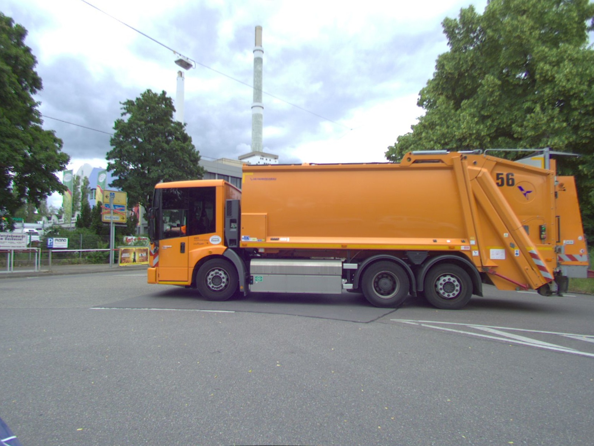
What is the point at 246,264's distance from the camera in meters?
8.61

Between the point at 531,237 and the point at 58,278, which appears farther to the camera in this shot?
the point at 58,278

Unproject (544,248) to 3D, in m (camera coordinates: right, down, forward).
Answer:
(5.12, 0.52, 8.08)

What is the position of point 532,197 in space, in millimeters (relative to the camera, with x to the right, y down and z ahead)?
(4945, -517, 8174)

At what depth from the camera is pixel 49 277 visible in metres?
13.8

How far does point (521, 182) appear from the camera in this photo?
813cm

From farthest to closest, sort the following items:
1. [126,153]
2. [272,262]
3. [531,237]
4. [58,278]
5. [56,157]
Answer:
1. [126,153]
2. [56,157]
3. [58,278]
4. [272,262]
5. [531,237]

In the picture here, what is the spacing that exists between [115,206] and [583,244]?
20.7 meters

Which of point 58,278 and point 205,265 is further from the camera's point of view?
point 58,278

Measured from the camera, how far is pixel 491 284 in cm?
801

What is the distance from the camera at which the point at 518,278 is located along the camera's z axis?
26.4ft

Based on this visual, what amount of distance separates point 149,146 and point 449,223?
22522 millimetres

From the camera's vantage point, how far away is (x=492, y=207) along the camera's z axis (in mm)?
8090

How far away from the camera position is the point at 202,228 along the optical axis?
10.5 meters

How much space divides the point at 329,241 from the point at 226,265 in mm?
2452

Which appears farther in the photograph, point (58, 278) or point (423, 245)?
point (58, 278)

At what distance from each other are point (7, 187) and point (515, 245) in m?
26.1

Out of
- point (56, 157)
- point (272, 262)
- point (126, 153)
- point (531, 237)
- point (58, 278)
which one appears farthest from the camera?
point (126, 153)

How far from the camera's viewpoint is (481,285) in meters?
7.99

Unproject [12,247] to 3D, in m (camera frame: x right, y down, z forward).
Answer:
(-13.69, 1.14, 16.92)

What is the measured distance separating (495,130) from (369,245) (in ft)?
36.8

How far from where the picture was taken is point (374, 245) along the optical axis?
325 inches

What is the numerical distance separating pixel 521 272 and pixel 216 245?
21.6 ft
